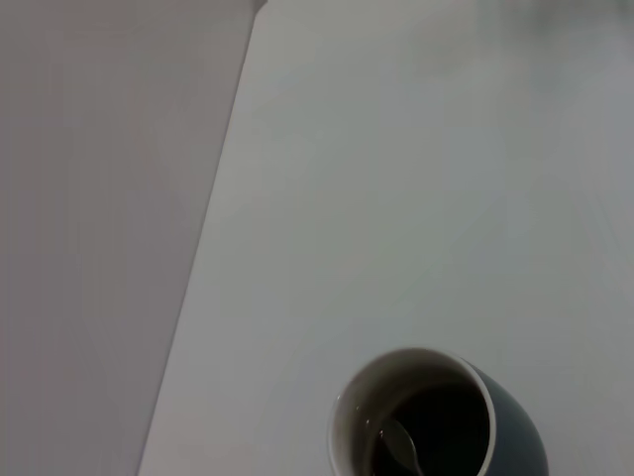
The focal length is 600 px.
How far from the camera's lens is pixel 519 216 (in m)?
0.414

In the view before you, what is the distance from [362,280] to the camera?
45.2 centimetres

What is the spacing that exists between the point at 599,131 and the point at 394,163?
15.3 cm

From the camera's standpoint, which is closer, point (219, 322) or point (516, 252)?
point (516, 252)

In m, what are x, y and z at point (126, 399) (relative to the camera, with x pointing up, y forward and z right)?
(-0.122, 0.469, -0.142)

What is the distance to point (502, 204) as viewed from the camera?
427 millimetres

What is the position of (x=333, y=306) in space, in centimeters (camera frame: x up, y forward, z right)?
(-5.0, 45.2, 1.7)

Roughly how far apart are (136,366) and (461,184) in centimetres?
29.0

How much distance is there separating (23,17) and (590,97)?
0.405m

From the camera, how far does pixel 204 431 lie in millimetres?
455

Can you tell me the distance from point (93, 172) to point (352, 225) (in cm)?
20.6

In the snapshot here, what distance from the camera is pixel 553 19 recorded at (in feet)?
1.628

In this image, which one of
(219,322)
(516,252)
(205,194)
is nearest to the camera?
(516,252)

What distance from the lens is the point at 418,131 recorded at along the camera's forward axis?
505mm

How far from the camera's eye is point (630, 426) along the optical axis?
1.036 ft

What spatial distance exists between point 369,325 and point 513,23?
0.955 ft

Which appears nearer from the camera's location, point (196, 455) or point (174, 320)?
point (196, 455)

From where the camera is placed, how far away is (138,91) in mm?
528

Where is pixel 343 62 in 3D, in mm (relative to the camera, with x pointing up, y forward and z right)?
(178, 607, 33)

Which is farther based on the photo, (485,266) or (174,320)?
(174,320)

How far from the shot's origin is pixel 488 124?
472 mm

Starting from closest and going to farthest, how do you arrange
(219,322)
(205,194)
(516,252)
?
(516,252) < (219,322) < (205,194)

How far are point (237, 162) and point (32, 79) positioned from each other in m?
0.221
